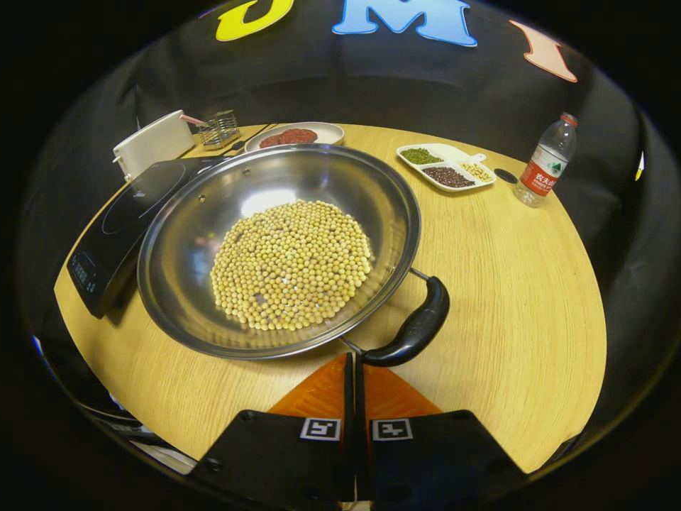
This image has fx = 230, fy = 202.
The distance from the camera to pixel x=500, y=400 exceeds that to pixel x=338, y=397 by 36 mm.
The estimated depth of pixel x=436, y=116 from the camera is 440 mm.
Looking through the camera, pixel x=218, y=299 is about 203 mm away.
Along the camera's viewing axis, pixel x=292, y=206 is 276 mm out.
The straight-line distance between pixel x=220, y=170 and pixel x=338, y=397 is 298 mm.
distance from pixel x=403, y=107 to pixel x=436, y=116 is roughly 89 mm
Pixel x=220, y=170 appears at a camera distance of 248 mm.
